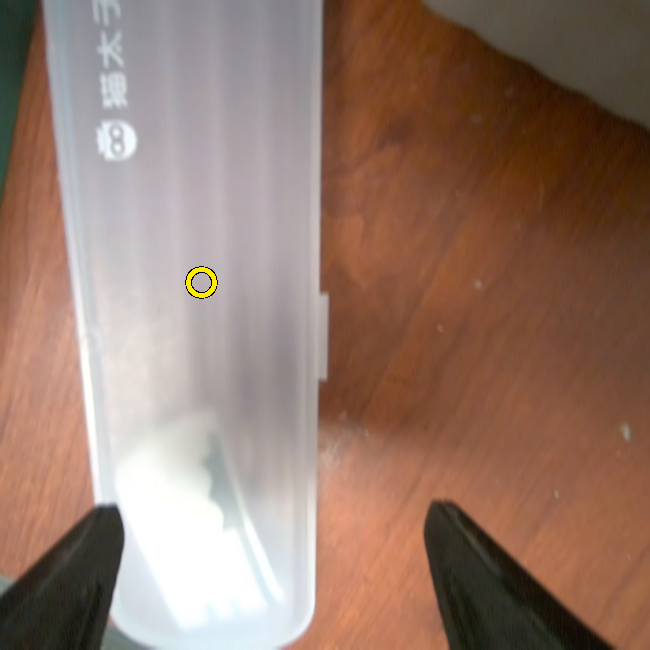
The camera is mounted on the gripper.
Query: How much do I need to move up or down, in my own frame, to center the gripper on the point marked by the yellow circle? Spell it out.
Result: up forty-five millimetres
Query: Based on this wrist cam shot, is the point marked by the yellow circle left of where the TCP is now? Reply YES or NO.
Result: YES
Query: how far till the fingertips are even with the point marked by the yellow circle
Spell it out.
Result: fifty millimetres
